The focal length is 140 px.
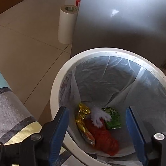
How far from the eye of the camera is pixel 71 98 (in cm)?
31.1

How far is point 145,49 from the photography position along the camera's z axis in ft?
1.900

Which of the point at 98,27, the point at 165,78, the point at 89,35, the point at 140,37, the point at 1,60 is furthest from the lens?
the point at 1,60

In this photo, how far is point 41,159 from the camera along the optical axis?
0.067m

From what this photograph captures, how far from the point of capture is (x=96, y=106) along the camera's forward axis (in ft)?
1.239

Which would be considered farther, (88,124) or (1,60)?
(1,60)

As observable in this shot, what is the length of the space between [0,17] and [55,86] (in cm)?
125.7

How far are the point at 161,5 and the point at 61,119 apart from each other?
53.1 cm

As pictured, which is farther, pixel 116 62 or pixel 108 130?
pixel 108 130

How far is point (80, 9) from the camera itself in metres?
0.576

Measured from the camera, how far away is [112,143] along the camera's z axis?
1.047 feet

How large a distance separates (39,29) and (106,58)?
90.7cm

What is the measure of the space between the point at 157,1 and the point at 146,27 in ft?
0.411

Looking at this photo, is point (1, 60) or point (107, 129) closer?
point (107, 129)

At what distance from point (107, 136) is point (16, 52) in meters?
0.792

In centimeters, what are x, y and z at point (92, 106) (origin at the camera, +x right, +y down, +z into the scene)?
(2.5, 6.5, 37.6)

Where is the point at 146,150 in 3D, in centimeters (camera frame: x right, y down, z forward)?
(3.5, 4.0, 6.8)

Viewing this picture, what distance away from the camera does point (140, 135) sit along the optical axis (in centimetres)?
8.0

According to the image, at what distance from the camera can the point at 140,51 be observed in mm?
600

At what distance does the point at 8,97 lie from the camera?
147mm

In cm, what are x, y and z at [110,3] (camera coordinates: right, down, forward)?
(10.6, -31.9, 49.0)

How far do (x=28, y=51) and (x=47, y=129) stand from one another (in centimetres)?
87.8

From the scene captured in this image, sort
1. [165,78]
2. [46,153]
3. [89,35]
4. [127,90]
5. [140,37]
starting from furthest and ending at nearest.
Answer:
[89,35] > [140,37] > [127,90] > [165,78] > [46,153]
